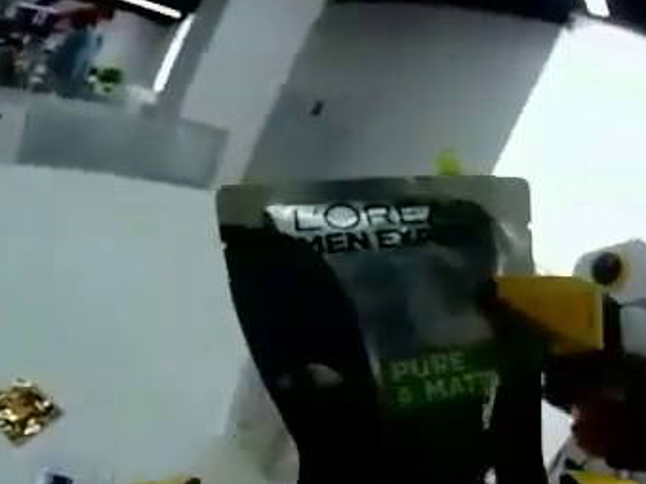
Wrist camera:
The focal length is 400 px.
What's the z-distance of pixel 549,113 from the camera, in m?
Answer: 2.15 m, roughly.
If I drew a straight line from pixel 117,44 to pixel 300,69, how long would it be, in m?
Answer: That's roughly 2.96 m.
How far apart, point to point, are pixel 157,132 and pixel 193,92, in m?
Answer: I get 0.84 m.
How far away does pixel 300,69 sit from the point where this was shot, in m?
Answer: Close to 3.47 m.
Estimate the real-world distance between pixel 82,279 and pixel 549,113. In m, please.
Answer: Looks like 2.54 m.
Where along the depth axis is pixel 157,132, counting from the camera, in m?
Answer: The depth is 1.80 m.
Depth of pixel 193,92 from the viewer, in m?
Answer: It's roughly 2.49 m from the lens.
